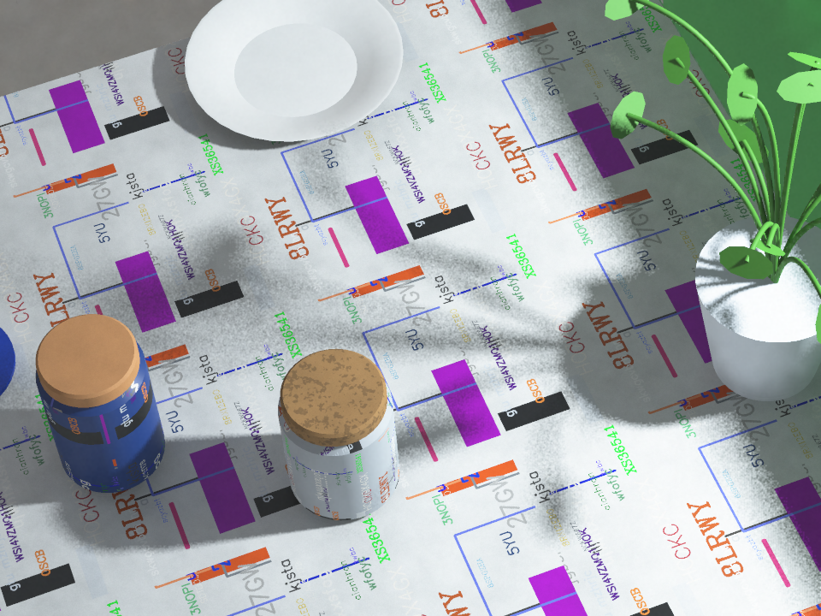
The jar at [339, 435]: less than 4 metres from camera? True or false?
=> True
Could you estimate how far the plate at [292, 65] is from the camera (m)? Digits only.
=> 2.01
In the actual world, the plate at [292, 65] is how far from the jar at [339, 435] (m)? Digits only.
=> 0.45
The point at [757, 366] or the point at [231, 7]: which one is farther away from the camera?
=> point at [231, 7]
So how far is the point at [231, 7] from the point at [285, 11] (m)? Digits only.
=> 0.05
What's the distance from my viewpoint to the point at [239, 175] (m)? Digits only.
=> 1.96
Please compare the point at [285, 11] and the point at [738, 370] and say which is nearer to the camera.
=> point at [738, 370]
How far away does the point at [4, 429] sit from the point where this was shot (m)? Digits only.
=> 1.83
